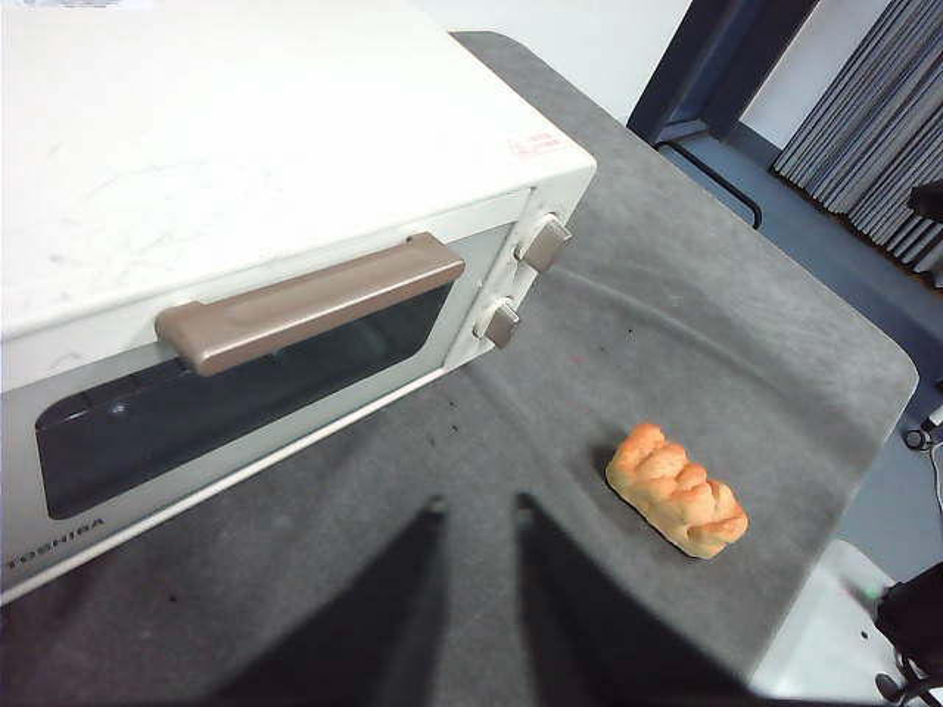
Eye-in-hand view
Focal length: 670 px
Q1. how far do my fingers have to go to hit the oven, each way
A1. 114 mm to the left, 59 mm up, 202 mm forward.

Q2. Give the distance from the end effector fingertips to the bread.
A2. 390 mm.

